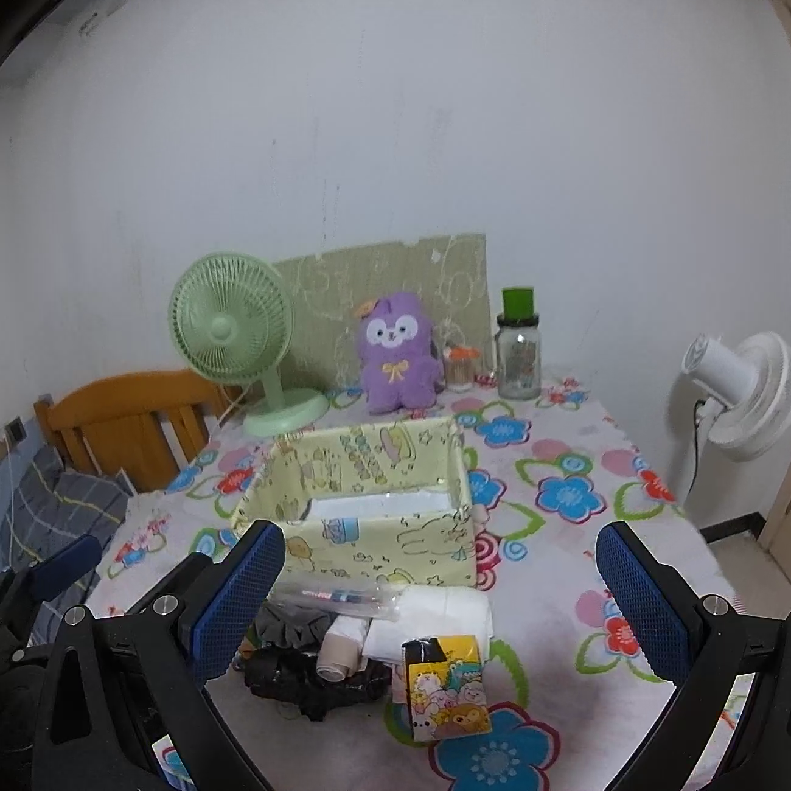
1. Which one is closer up, the purple plush or the white towel @ (431, 611)?
the white towel
2. In this image, which is closer: the white fan or the yellow cartoon-print fabric box?
The closer one is the yellow cartoon-print fabric box.
3. Give your best guess for how wide the purple plush is.
I'd say 12.6 centimetres.
4. Estimate, in the real 3D scene, the distance from the yellow cartoon-print fabric box @ (428, 547) to the white fan @ (755, 383).
I'd say 71.6 centimetres.
